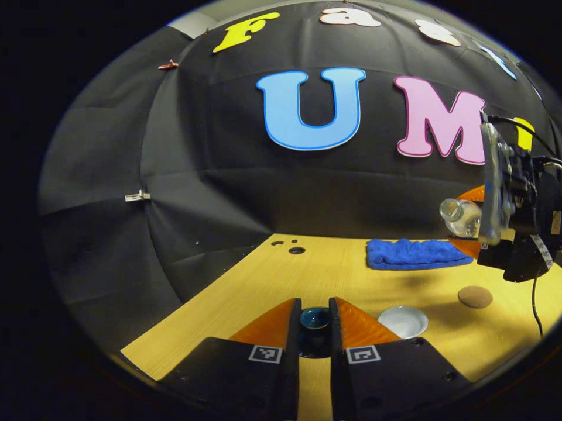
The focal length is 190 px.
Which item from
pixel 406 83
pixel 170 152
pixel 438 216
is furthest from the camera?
pixel 170 152

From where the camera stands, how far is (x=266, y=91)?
19.64 inches

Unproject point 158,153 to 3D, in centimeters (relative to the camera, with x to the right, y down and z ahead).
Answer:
(-49.0, -24.8, 59.6)

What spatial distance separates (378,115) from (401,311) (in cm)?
55.8

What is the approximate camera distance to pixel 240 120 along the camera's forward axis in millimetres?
575

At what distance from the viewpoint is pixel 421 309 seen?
24.5cm

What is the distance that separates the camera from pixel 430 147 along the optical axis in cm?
40.7

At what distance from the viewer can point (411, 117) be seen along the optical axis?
39.3 cm

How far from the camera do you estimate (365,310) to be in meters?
0.294

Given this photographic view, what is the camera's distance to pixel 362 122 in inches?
18.06

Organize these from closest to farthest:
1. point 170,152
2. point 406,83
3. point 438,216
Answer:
1. point 406,83
2. point 438,216
3. point 170,152

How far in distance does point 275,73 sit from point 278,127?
233 mm

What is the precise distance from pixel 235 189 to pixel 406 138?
0.619 m

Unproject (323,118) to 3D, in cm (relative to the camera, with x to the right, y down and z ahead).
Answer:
(11.2, -30.7, 48.9)

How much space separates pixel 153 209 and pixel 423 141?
0.963 m

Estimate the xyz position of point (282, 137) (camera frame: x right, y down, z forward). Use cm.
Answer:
(-0.3, -25.6, 54.7)

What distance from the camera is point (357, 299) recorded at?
1.111 ft

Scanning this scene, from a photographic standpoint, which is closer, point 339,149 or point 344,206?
point 339,149

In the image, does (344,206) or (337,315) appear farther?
(344,206)

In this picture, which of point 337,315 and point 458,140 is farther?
point 458,140

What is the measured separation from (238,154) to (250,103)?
0.208 metres

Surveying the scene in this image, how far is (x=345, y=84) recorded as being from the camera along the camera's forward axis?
421 millimetres

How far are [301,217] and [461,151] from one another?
0.631 m
